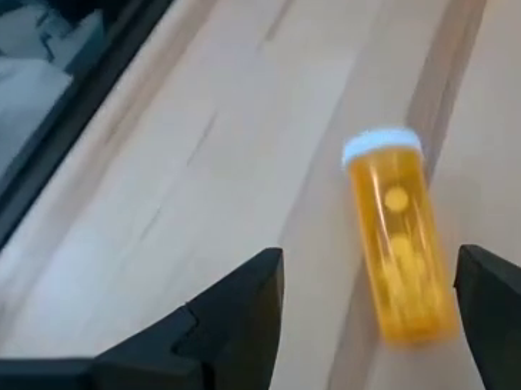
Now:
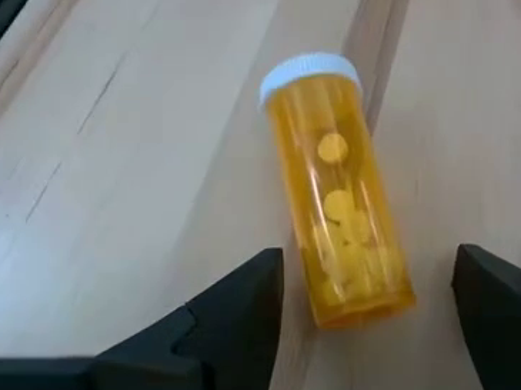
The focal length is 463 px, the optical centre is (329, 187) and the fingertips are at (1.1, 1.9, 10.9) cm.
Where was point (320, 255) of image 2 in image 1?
[385, 284]
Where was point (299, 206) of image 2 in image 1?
[371, 247]
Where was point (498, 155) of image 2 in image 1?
out of view
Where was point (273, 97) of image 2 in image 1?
[354, 162]
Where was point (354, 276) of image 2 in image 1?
[411, 302]
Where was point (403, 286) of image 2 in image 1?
[448, 312]
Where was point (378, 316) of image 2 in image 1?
[428, 334]
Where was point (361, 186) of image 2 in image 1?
[420, 233]
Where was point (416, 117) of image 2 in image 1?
[464, 179]
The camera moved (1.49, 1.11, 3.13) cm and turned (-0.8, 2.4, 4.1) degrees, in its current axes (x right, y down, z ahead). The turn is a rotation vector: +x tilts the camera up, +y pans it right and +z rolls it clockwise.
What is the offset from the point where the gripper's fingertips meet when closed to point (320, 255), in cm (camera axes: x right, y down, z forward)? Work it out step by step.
Same point in image 1: (385, 284)
Lens distortion: small
With the camera's turn undone = (385, 284) rotated by (0.8, -2.4, -4.1) degrees = (372, 273)
Parallax in x = 372 - 320 = 52 px
Pixels from centre = 372 - 329 = 43 px
Depth = (focal length * move right - pixels from centre * move ahead) / parallax = (463 * 1.49 - 43 * 3.13) / 52 = (689.87 - 134.59) / 52 = 555.28 / 52 = 10.7 cm
Right of the camera = (x - centre x) * depth / focal length = (320 - 329) * 10.7 / 463 = -0.2 cm
Down from the camera = (y - centre y) * depth / focal length = (255 - 187) * 10.7 / 463 = 1.6 cm
Offset = (right, down, depth) - fingertips = (-0.2, 1.6, 10.7) - (1.1, 1.9, 10.9) = (-1.3, -0.3, -0.2) cm
Between the fingers? yes
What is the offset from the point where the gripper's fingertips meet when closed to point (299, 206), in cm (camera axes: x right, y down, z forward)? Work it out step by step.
Same point in image 1: (371, 247)
Lens distortion: small
With the camera's turn undone = (371, 247) rotated by (0.8, -2.4, -4.1) degrees = (355, 238)
Parallax in x = 355 - 299 = 56 px
Pixels from centre = 355 - 329 = 26 px
Depth = (focal length * move right - pixels from centre * move ahead) / parallax = (463 * 1.49 - 26 * 3.13) / 56 = (689.87 - 81.38) / 56 = 608.49 / 56 = 10.9 cm
Right of the camera = (x - centre x) * depth / focal length = (299 - 329) * 10.9 / 463 = -0.7 cm
Down from the camera = (y - centre y) * depth / focal length = (206 - 187) * 10.9 / 463 = 0.4 cm
Offset = (right, down, depth) - fingertips = (-0.7, 0.4, 10.9) - (1.1, 1.9, 10.9) = (-1.8, -1.5, 0.0) cm
Between the fingers? maybe
